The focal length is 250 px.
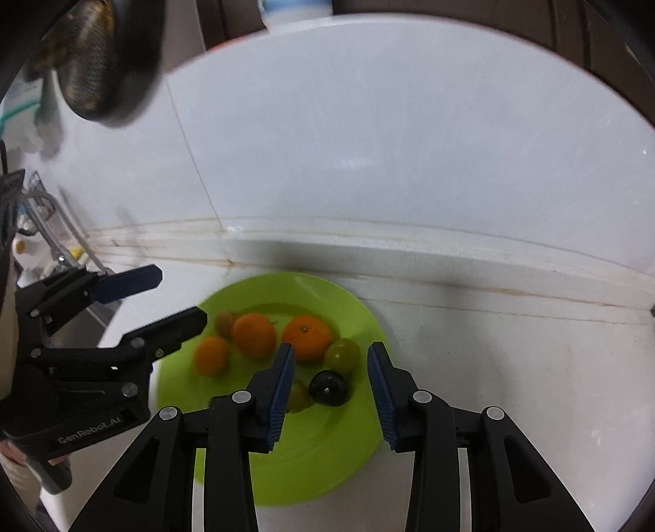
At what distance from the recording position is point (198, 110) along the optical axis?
0.552ft

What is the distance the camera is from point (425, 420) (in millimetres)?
66

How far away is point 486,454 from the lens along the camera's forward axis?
49 mm

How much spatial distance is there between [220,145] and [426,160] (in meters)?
0.183

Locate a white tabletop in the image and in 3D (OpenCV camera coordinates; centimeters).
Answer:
(512,368), at (16.7, 8.1, 17.8)

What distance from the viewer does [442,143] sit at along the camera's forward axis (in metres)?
0.156

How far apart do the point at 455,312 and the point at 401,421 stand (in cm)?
18.7

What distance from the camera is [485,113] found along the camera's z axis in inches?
4.95

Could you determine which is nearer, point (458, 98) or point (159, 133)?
point (458, 98)

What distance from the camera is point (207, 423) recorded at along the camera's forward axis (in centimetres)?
6.6

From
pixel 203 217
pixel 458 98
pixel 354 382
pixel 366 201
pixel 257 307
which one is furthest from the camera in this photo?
pixel 203 217

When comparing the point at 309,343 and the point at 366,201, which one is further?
the point at 366,201

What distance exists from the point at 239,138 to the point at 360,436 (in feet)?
0.855

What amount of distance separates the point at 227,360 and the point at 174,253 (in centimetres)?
22.3

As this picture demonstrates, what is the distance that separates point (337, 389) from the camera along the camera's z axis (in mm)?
168

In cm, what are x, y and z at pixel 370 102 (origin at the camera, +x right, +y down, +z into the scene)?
(2.9, -12.8, 14.6)

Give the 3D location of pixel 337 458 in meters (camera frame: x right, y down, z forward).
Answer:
(0.005, 0.124, 0.145)

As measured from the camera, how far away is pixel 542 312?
0.207 meters
